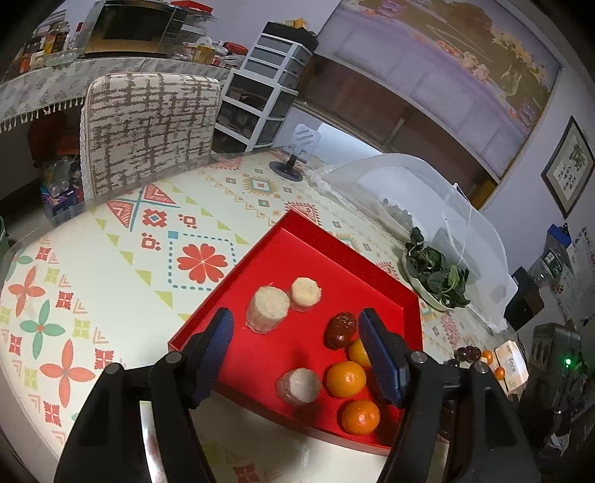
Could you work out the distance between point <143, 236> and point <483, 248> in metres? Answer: Close to 0.759 m.
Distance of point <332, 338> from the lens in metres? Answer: It's roughly 0.207 m from the lens.
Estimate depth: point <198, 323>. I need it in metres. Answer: It's about 0.169 m away.
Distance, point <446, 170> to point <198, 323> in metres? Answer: Somewhere around 1.677 m.
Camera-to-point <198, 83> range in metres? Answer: 0.422 m or so.
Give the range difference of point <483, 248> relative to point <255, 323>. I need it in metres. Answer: Roughly 0.313 m farther from the camera.
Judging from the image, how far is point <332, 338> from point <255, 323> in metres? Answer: approx 0.076 m
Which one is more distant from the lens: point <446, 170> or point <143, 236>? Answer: I'd go with point <446, 170>.
